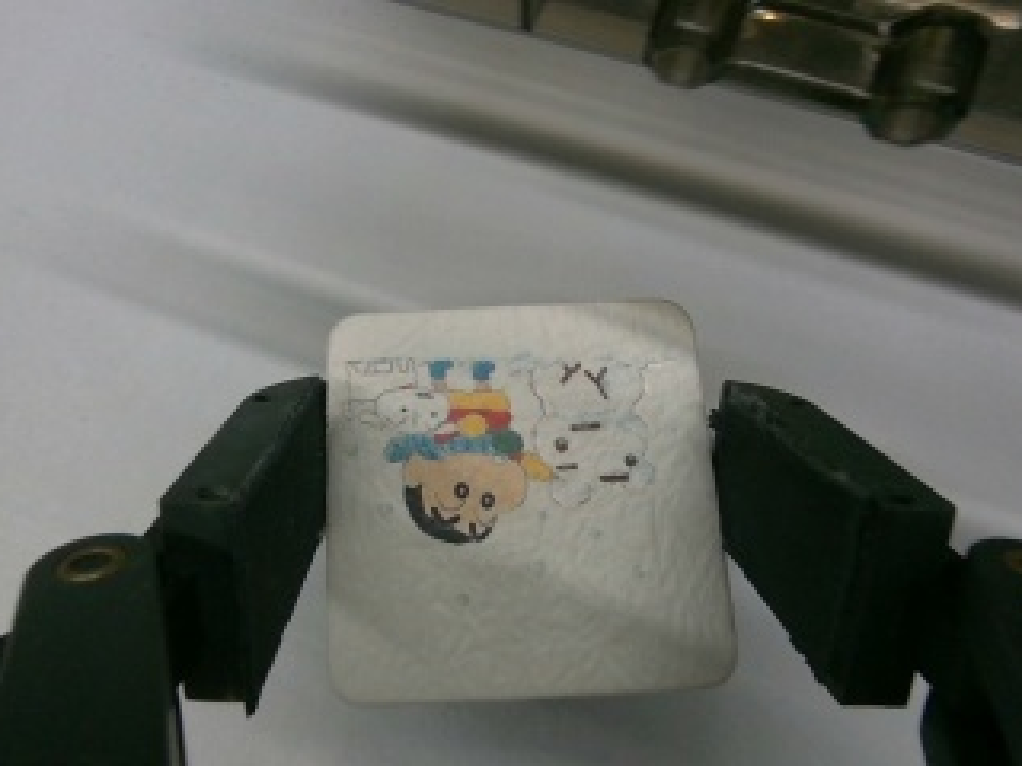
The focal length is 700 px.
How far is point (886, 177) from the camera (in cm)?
16.4
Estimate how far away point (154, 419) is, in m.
0.153
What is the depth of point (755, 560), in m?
0.087
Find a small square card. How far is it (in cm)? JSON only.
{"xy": [525, 569], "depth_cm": 8.9}
